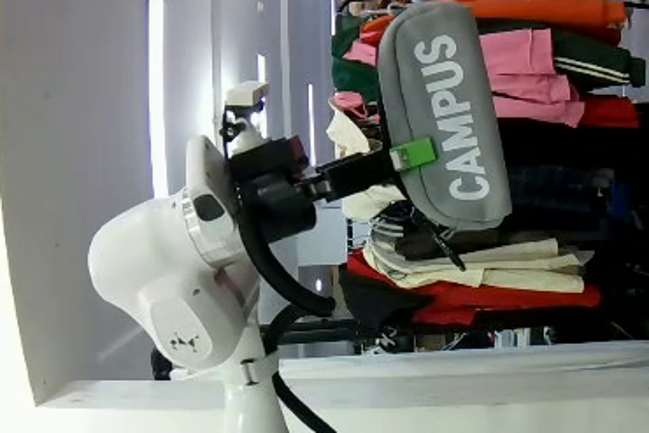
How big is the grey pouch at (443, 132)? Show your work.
Actual size ≈ 20.7 cm
Edge pixels: (417, 4), (463, 231)
Apparent size = sqrt((463 - 417)^2 + (231 - 4)^2) = 232 px
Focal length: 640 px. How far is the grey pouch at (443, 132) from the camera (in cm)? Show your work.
Depth = focal length * actual size / apparent size = 640 * 20.7 / 232 = 57.1 cm
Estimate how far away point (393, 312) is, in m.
1.991
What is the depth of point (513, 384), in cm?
199.8
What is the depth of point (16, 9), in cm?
170.2
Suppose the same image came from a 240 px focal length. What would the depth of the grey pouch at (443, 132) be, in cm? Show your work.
Depth = focal length * actual size / apparent size = 240 * 20.7 / 232 = 21.4 cm
